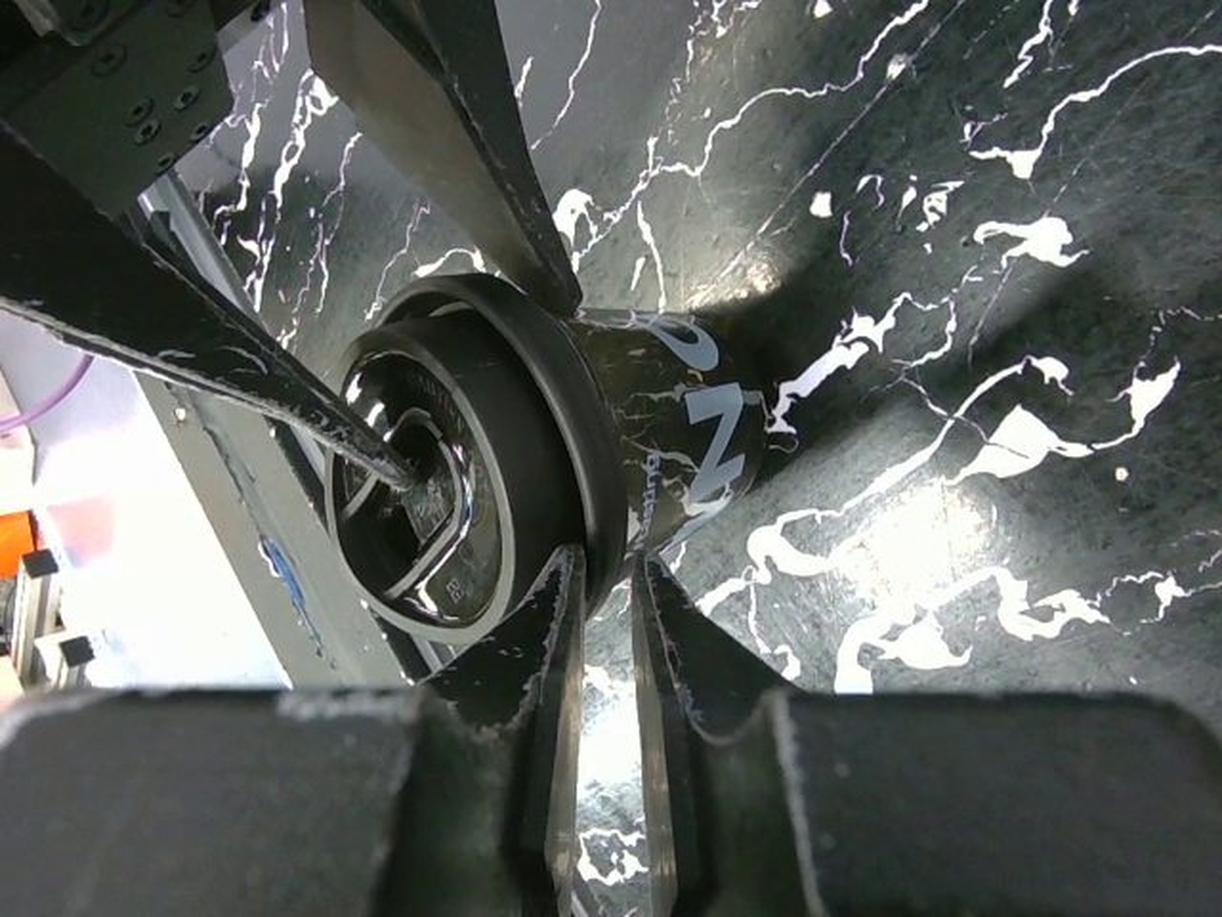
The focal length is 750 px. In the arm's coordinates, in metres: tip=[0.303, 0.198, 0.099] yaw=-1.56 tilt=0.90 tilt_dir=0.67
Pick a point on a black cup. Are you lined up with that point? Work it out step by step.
Black cup: pixel (600, 430)
Where the gripper would land if lowered vertically: (609, 564)
Error right in the picture ≈ -0.002 m
Error up in the picture ≈ 0.027 m
Picture right, in the arm's axes = (cos(yaw), sin(yaw)) = (cos(-1.56), sin(-1.56)) = (0.011, -1.000)
Picture up, in the arm's axes = (-sin(yaw), cos(yaw)) = (1.000, 0.011)
Move = error right × picture right + error up × picture up = -0.002 × (0.011, -1.000) + 0.027 × (1.000, 0.011) = (0.027, 0.002) m
Target = tip + move = (0.303, 0.198) + (0.027, 0.002) = (0.330, 0.200) m
Length of the move = √(0.027² + 0.002²) = 0.027 m
Lined up (within 0.02 m)? 0.027 ≥ 0.02, so no
